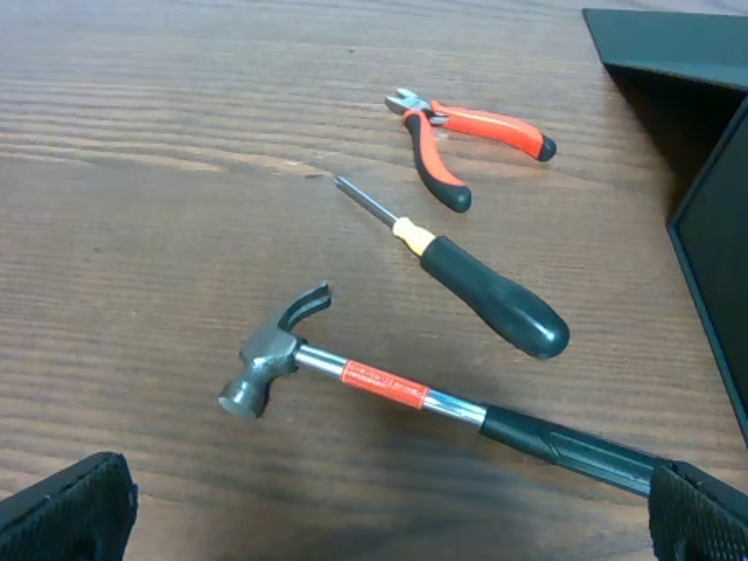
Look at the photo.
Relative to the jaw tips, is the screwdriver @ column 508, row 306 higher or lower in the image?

higher

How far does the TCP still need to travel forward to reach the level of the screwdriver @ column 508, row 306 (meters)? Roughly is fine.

0.14

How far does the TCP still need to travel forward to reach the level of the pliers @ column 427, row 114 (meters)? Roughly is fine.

0.27

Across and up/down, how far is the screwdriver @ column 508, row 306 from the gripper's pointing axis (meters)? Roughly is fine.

right: 0.05 / down: 0.03

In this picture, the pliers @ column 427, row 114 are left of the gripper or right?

right

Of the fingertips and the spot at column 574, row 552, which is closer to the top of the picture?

the fingertips

